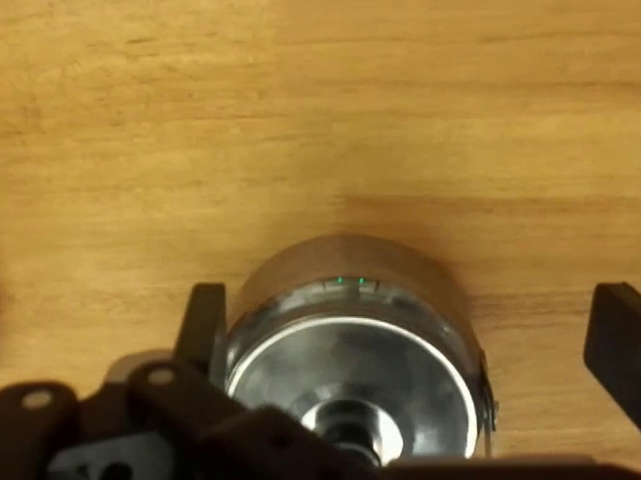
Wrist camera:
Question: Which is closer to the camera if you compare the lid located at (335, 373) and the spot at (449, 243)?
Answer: lid located at (335, 373)

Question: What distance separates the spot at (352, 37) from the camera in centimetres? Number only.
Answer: 28.3

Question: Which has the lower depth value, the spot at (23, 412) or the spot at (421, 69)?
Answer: spot at (23, 412)

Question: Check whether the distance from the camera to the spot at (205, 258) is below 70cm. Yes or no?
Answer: Yes.

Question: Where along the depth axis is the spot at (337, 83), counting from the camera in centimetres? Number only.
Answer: 28.9

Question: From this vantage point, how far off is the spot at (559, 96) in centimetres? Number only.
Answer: 28.7

